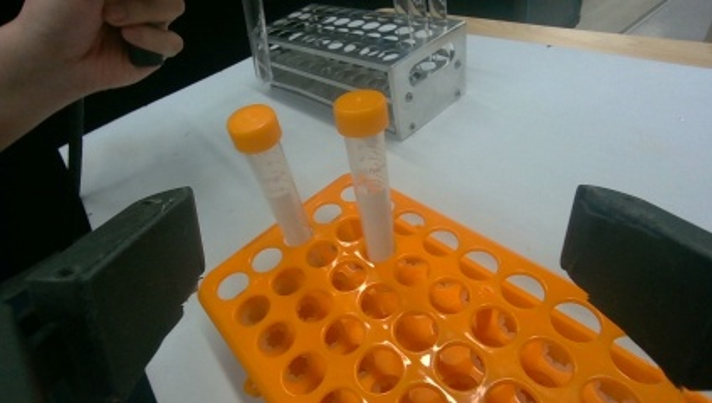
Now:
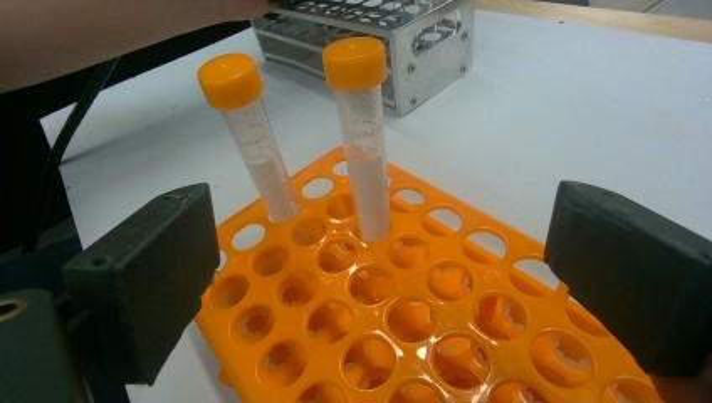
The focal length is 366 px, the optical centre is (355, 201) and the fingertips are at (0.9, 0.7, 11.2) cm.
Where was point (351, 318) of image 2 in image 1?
[363, 331]
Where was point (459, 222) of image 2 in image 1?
[456, 242]
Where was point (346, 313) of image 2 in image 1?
[358, 327]
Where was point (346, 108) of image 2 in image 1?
[353, 147]
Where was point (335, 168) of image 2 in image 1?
[342, 194]
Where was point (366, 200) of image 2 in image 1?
[373, 226]
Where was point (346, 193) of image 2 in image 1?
[354, 218]
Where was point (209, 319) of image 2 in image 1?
[236, 336]
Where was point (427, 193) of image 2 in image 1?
[427, 217]
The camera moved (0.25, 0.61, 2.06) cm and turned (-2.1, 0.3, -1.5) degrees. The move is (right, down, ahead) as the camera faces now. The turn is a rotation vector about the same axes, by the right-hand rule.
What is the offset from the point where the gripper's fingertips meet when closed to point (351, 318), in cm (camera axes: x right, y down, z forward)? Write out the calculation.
Same point in image 1: (363, 331)
Lens distortion: small
Corrected for the turn = (363, 331) rotated by (2.1, -0.3, 1.5) degrees = (358, 316)
Parallax in x = 358 - 351 = 7 px, too small to triangulate
Depth by eye ≈ 14.2 cm
Right of the camera = (x - centre x) × depth / focal length = (351 - 355) × 14.2 / 366 = -0.2 cm
Down from the camera = (y - centre y) × depth / focal length = (318 - 201) × 14.2 / 366 = 4.5 cm
Offset = (right, down, depth) - fingertips = (-0.2, 4.5, 14.2) - (0.9, 0.7, 11.2) = (-1.1, 3.8, 3.0) cm
Is that point where the fingertips would close? no
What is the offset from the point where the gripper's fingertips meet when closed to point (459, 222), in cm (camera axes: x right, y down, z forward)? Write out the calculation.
Same point in image 1: (456, 242)
Lens distortion: small
Corrected for the turn = (456, 242) rotated by (2.1, -0.3, 1.5) degrees = (453, 231)
Parallax in y = 231 - 222 = 9 px, too small to triangulate
Depth by eye ≈ 17.7 cm
Right of the camera = (x - centre x) × depth / focal length = (459 - 355) × 17.7 / 366 = 5.0 cm
Down from the camera = (y - centre y) × depth / focal length = (222 - 201) × 17.7 / 366 = 1.0 cm
Offset = (right, down, depth) - fingertips = (5.0, 1.0, 17.7) - (0.9, 0.7, 11.2) = (4.1, 0.3, 6.5) cm
Is that point where the fingertips would close? no
